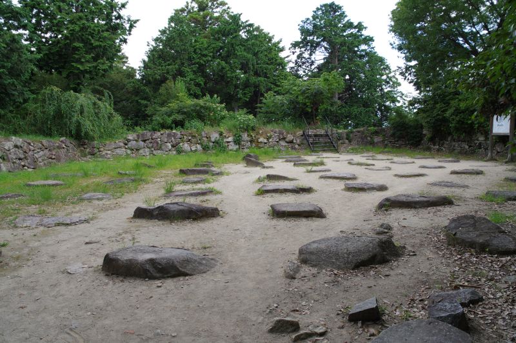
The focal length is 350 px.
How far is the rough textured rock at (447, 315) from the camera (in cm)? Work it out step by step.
Endpoints: (427, 307), (467, 322)
Real span ≈ 23.3 cm
Span in the image = √((467 − 427)² + (322 − 307)²) = 43 px
Distance = focal length × real span ÷ span in the image = 350 × 23.3 ÷ 43 = 189.7 cm
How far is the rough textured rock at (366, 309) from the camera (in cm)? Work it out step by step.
Endpoints: (348, 314), (380, 314)
Real span ≈ 19.3 cm
Span in the image = 380 − 348 = 32 px
Distance = focal length × real span ÷ span in the image = 350 × 19.3 ÷ 32 = 211.1 cm
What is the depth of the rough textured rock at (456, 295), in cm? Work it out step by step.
Endpoints: (428, 298), (483, 297)
Real span ≈ 33.9 cm
Span in the image = √((483 − 428)² + (298 − 297)²) = 55 px
Distance = focal length × real span ÷ span in the image = 350 × 33.9 ÷ 55 = 215.7 cm
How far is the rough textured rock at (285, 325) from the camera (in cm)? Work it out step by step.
Endpoints: (268, 328), (300, 328)
Real span ≈ 18.6 cm
Span in the image = 300 − 268 = 32 px
Distance = focal length × real span ÷ span in the image = 350 × 18.6 ÷ 32 = 203.4 cm
